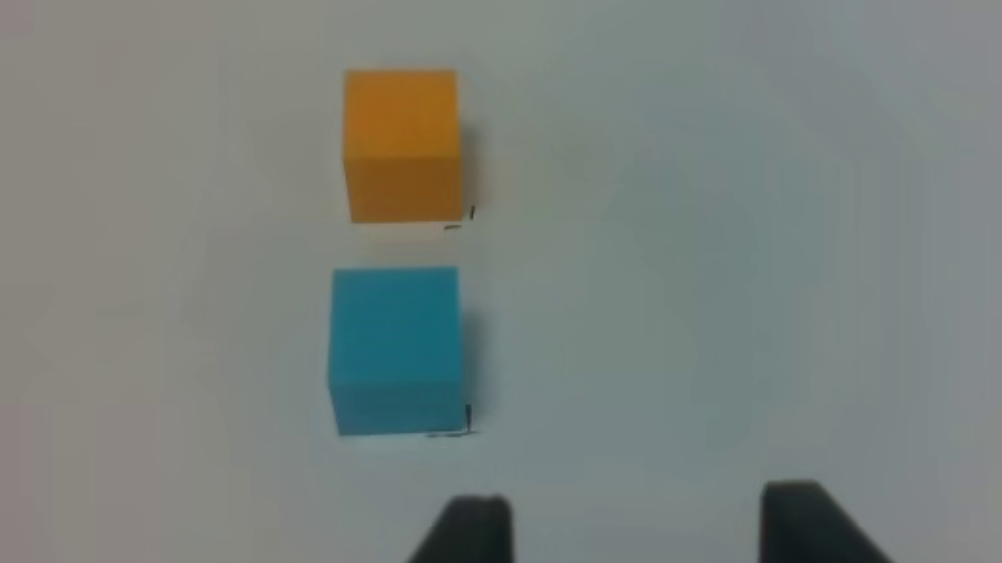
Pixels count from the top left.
sensor-to-blue block seen at (397, 350) distance	355 millimeters.
the blue block seen at (397, 350)_width	41 millimeters.
